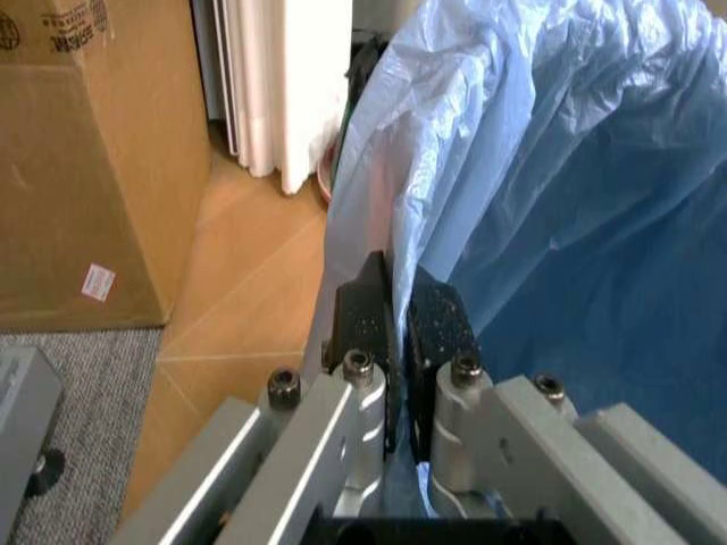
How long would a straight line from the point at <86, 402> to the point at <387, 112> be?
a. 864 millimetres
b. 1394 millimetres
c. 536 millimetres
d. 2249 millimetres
c
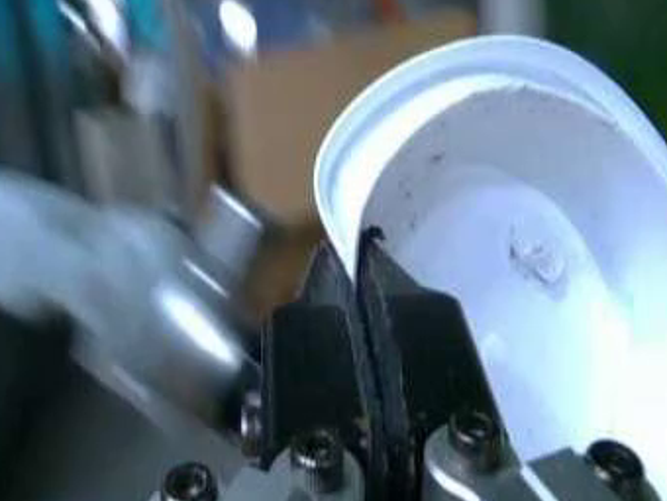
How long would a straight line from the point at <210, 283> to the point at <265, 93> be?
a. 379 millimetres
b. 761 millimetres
a
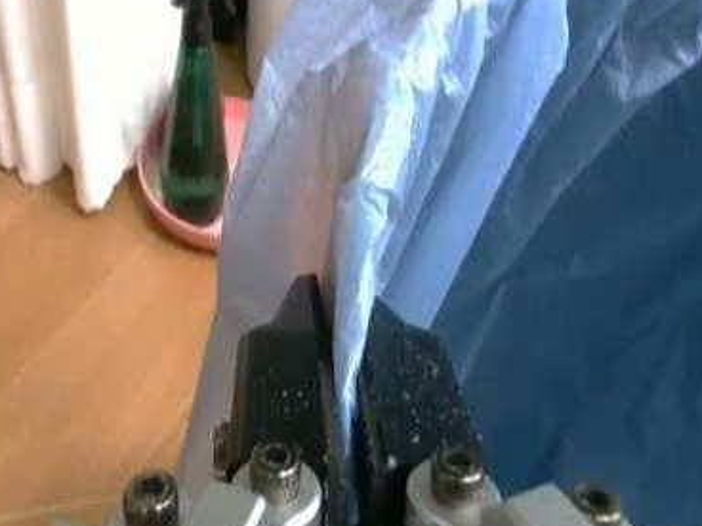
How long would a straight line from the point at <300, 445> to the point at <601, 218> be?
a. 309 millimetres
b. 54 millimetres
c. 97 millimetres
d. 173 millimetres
d
